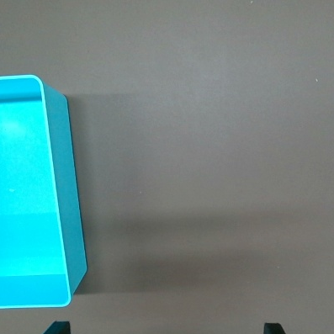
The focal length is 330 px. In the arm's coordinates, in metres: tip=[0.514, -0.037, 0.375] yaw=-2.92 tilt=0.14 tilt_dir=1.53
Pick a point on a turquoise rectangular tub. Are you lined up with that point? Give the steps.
Turquoise rectangular tub: pixel (61, 168)
Where the gripper would land: (191, 192)
Gap right in the image ≈ -0.185 m
Gap up in the image ≈ 0.050 m
Image right, in the arm's axes = (cos(yaw), sin(yaw)) = (cos(-2.92), sin(-2.92)) = (-0.976, -0.220)
Image up, in the arm's axes = (-sin(yaw), cos(yaw)) = (0.220, -0.976)
Move = gap right · image right + gap up · image up = -0.185 · (-0.976, -0.220) + 0.050 · (0.220, -0.976) = (0.192, -0.008) m
Target = tip + move = (0.514, -0.037) + (0.192, -0.008) = (0.706, -0.045) m
Length of the move = √(0.192² + (-0.008)²) = 0.192 m
Lined up (within 0.02 m)? 0.192 ≥ 0.02, so no
